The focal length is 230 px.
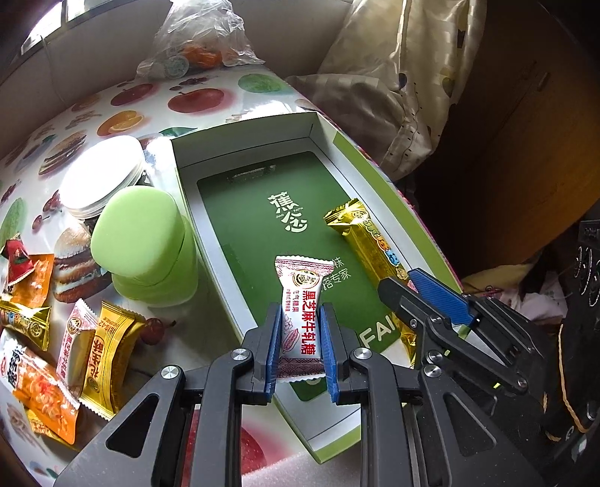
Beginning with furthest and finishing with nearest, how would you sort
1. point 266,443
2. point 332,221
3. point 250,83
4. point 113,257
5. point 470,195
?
point 470,195, point 250,83, point 332,221, point 266,443, point 113,257

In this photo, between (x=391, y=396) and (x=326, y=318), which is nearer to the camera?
(x=391, y=396)

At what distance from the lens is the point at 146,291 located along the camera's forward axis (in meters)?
0.101

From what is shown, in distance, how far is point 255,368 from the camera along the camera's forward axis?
0.074 m

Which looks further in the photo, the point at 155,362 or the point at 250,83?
the point at 250,83

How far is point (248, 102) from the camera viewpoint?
26.0 centimetres

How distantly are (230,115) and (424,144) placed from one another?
0.459 metres

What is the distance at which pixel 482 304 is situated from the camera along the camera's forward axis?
0.114 meters

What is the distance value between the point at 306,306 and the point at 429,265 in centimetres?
11.0

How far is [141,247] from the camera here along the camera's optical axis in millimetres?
86

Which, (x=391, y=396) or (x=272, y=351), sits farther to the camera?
(x=272, y=351)

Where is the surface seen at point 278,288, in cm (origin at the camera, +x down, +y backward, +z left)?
(2.5, -15.3, 1.3)

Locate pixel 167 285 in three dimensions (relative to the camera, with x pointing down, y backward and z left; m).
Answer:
(0.017, -0.104, 0.068)

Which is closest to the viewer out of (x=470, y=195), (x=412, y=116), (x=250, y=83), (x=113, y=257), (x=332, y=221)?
(x=113, y=257)

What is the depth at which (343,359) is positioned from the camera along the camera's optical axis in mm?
76

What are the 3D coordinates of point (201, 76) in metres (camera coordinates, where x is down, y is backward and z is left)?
(-0.309, -0.293, 0.171)

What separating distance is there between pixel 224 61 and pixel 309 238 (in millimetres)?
361

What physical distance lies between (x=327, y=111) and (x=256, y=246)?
47.1 centimetres

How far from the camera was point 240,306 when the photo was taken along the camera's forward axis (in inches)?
5.61

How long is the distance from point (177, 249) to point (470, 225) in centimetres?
92.3

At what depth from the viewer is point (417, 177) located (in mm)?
694

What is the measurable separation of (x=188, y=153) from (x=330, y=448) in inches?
9.36

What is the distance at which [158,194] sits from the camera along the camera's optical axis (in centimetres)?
9.6
